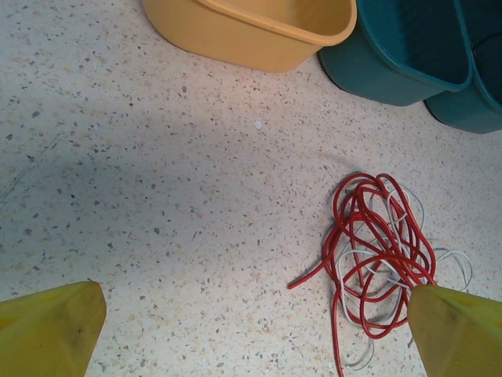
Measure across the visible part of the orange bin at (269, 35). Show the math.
True size: about 13.3 cm
Edge pixels: (164, 36), (347, 36)
Size in the image = 347 - 164 = 183 px
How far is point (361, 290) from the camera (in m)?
0.257
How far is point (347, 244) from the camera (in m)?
0.256
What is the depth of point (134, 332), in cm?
17.2
